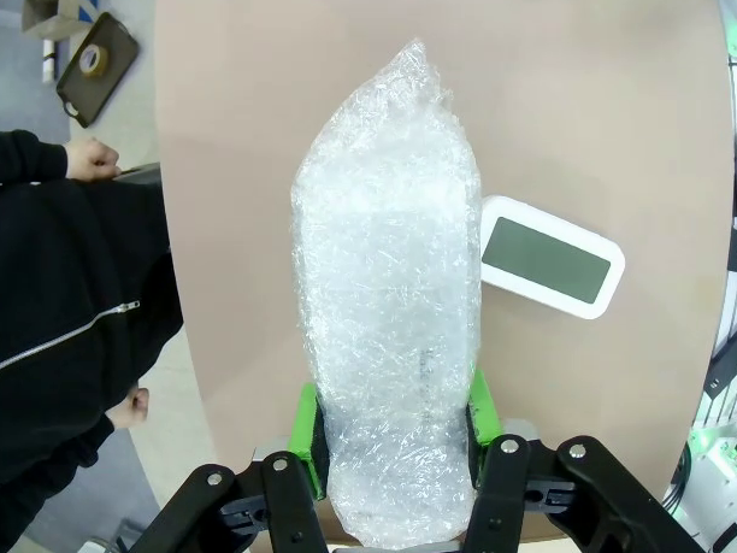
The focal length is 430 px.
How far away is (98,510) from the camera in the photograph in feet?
5.64

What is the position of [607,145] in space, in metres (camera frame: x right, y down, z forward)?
(0.197, -0.110, 0.312)

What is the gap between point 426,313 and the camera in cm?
12.1

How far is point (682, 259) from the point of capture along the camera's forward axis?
0.33 meters

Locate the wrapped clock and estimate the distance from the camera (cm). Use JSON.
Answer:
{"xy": [390, 345], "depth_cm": 12.5}

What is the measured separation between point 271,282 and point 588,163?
0.29 metres

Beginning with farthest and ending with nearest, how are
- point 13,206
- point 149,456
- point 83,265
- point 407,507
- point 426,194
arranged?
point 149,456
point 83,265
point 13,206
point 407,507
point 426,194

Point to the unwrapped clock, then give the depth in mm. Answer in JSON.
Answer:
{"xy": [548, 256], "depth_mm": 338}

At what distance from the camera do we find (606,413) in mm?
373

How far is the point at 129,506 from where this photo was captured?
1.67 m

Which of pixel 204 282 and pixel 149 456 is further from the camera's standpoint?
pixel 149 456

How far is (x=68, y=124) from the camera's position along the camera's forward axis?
114.8 centimetres

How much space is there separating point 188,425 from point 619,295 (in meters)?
1.51

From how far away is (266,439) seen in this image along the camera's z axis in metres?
0.42

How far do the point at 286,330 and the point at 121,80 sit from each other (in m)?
1.17

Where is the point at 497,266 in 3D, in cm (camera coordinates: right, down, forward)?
(10.6, -0.8, 34.5)

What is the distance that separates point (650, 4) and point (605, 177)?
0.17m

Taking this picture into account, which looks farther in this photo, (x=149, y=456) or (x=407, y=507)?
(x=149, y=456)

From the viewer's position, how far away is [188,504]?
0.09 meters
